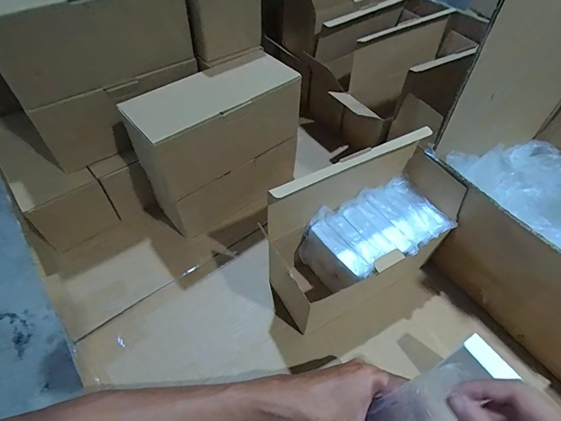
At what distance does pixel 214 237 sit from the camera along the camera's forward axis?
51.1cm

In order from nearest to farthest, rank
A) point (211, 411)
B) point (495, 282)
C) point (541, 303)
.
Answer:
point (211, 411), point (541, 303), point (495, 282)

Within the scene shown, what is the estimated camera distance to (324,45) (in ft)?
1.95

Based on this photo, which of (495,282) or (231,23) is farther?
(231,23)

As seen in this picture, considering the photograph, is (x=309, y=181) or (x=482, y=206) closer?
(x=309, y=181)

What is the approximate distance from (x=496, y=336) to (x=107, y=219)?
1.819 feet

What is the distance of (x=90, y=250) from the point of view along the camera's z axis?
1.620 feet

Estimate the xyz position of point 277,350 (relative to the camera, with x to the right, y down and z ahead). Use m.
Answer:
(-0.004, 0.172, 0.420)

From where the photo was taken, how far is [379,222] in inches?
16.79

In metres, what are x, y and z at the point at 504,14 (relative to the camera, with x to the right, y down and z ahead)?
(0.194, -0.169, 0.295)

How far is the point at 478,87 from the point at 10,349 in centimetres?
143.0

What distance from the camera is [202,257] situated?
48.9 centimetres

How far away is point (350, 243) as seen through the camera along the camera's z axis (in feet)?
1.32

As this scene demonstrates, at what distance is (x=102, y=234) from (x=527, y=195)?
589mm

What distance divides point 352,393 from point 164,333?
236 mm

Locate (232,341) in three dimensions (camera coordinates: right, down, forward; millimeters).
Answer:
(-59, 163, 425)

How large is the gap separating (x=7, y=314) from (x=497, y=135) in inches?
57.37

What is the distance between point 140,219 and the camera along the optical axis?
52.2 cm

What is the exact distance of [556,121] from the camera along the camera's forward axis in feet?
1.79

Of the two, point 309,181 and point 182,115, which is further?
point 182,115

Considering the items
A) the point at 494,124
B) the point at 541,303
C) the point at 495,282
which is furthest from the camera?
the point at 494,124

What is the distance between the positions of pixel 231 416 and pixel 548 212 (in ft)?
1.46

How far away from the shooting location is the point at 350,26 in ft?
1.94
